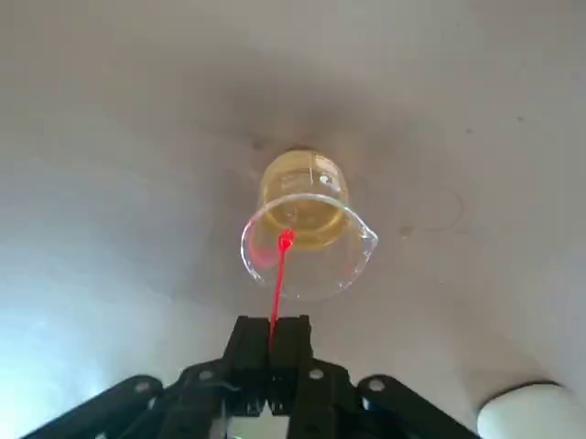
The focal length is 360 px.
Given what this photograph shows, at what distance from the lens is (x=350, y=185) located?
29.4cm

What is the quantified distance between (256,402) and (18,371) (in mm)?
469

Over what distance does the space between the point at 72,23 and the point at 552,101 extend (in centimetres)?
34.4

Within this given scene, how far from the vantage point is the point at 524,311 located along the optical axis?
0.358 metres

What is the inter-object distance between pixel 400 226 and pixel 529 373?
26.4 cm

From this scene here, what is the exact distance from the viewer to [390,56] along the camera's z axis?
24.5 centimetres

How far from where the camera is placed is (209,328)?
38.2cm

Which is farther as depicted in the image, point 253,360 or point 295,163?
point 295,163

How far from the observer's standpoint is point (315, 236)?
0.281 metres

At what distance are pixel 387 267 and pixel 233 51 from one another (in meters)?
0.226

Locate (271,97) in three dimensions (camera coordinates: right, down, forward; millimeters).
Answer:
(-18, -93, 261)

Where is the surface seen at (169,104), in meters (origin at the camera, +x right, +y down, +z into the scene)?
(-0.095, -0.089, 0.265)

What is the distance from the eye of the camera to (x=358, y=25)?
236 mm

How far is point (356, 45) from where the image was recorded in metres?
0.242

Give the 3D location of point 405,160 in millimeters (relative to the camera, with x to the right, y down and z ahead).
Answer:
(87, -50, 282)

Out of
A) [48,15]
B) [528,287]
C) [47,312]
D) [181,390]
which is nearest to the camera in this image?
[181,390]

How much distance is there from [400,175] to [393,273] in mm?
101

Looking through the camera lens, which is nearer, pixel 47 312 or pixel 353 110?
pixel 353 110

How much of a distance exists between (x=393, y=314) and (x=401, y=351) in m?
0.059

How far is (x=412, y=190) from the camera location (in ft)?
0.967

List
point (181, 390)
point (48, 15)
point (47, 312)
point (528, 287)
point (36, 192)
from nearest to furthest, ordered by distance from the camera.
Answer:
point (181, 390), point (48, 15), point (36, 192), point (528, 287), point (47, 312)

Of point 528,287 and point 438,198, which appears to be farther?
point 528,287

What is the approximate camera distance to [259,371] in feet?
0.352
